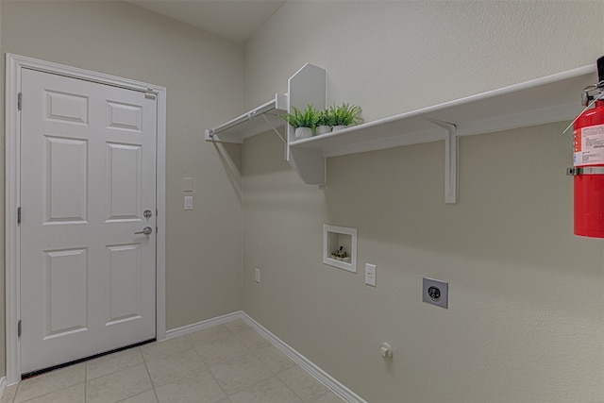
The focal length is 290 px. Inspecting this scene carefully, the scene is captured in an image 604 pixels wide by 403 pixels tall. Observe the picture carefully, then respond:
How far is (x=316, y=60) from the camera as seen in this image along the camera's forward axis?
1.95m

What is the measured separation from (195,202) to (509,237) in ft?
7.58

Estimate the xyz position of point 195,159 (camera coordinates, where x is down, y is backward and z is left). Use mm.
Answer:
(-382, -2596, 955)

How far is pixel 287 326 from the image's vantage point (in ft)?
7.36

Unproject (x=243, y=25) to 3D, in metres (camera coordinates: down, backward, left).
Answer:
(-1.55, -2.53, 0.52)

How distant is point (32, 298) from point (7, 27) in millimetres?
1769

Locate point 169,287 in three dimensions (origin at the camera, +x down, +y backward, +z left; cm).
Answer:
(74, -248, 114)

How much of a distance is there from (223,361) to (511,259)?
1.98 m

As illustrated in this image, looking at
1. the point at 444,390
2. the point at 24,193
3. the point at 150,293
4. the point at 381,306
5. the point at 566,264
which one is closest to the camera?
the point at 566,264

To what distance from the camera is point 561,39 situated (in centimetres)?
97

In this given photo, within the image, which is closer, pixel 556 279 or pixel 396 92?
pixel 556 279

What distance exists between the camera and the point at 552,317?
1000mm

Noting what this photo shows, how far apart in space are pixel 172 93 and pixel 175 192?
84 cm

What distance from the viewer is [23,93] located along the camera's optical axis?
1.89 meters

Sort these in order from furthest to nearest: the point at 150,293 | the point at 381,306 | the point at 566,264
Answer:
1. the point at 150,293
2. the point at 381,306
3. the point at 566,264

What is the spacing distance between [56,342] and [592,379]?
292cm

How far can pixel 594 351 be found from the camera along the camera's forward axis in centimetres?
92

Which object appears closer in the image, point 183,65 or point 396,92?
point 396,92

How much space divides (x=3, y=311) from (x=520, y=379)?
9.29 feet

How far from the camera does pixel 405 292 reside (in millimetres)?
1449

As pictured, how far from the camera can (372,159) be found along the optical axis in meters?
1.60

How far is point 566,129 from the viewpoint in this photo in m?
0.94

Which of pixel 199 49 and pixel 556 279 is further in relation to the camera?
pixel 199 49
